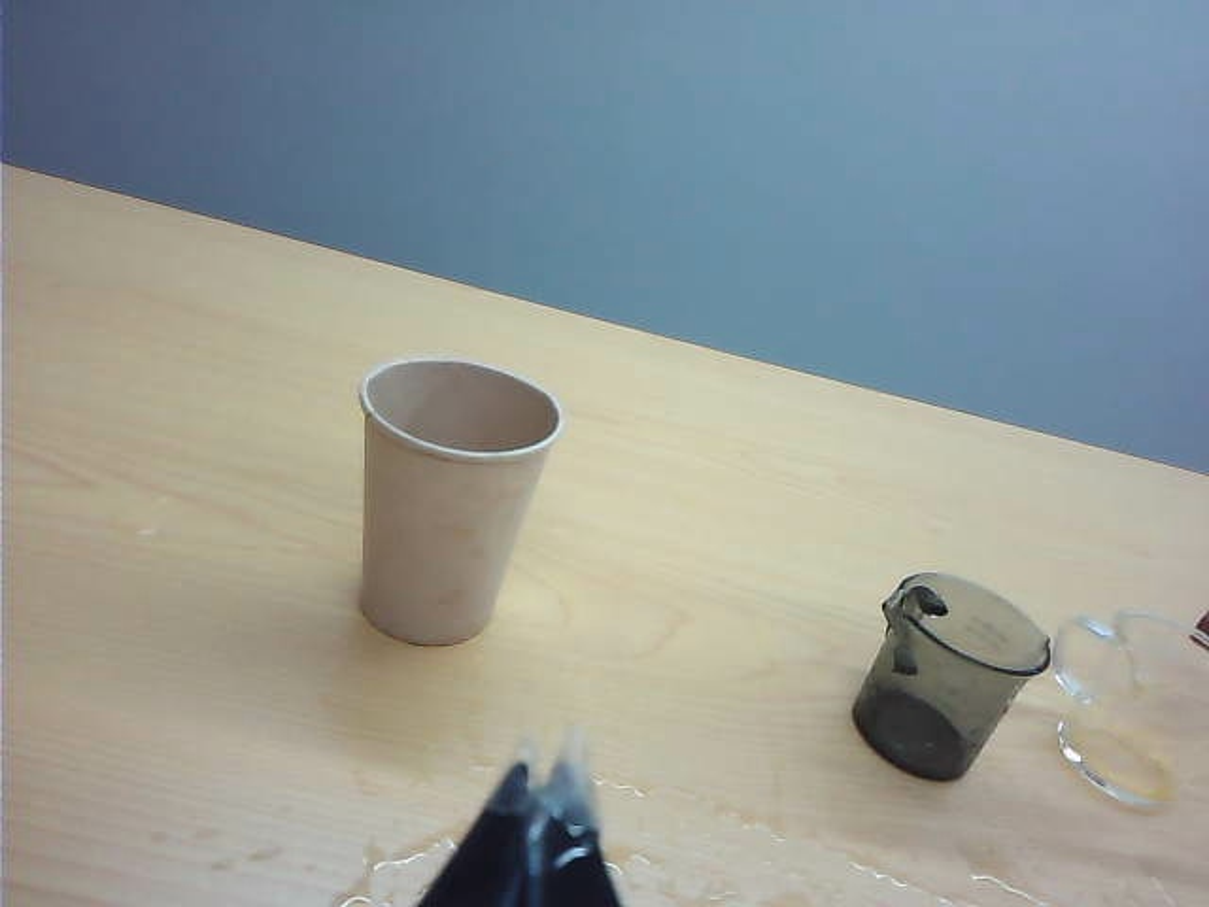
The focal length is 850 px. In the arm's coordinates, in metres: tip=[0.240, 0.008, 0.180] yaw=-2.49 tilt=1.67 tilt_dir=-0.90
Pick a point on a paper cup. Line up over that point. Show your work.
Paper cup: at (459, 433)
Going straight down, the gripper lands: below the image
Error right in the image: about -0.046 m
Error up in the image: about 0.250 m
Image right, in the arm's axes = (cos(yaw), sin(yaw)) = (cos(-2.49), sin(-2.49)) = (-0.795, -0.606)
Image up, in the arm's axes = (-sin(yaw), cos(yaw)) = (0.606, -0.795)
Move = error right * image right + error up * image up = -0.046 * (-0.795, -0.606) + 0.250 * (0.606, -0.795) = (0.188, -0.171) m
Goal = tip + move = (0.240, 0.008) + (0.188, -0.171) = (0.428, -0.163) m
Length of the move = sqrt(0.188^2 + (-0.171)^2) = 0.254 m
Lined up to begin with (within 0.02 m)? 0.254 >= 0.02, so no
